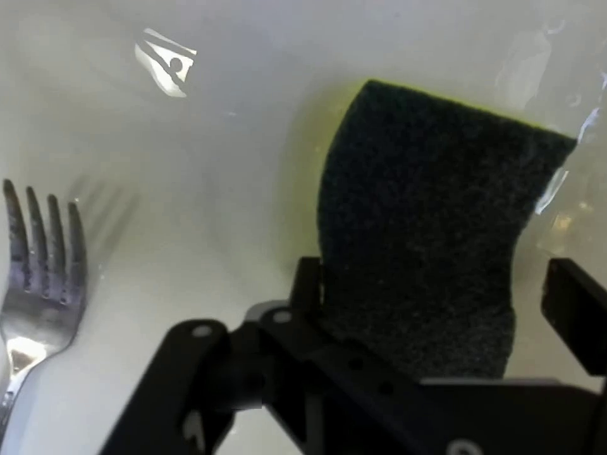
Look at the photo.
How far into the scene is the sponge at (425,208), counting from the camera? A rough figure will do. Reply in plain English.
Around 161 mm.

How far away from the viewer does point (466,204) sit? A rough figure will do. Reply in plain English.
Estimated at 160 mm.

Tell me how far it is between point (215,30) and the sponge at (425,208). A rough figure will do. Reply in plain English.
Approximately 92 mm.

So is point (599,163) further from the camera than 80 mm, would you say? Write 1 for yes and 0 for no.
1

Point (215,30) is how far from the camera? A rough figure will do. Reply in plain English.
I'd estimate 154 mm.

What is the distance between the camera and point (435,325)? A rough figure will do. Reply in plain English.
Roughly 171 mm.

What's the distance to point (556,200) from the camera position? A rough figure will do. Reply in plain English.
164 mm from the camera.

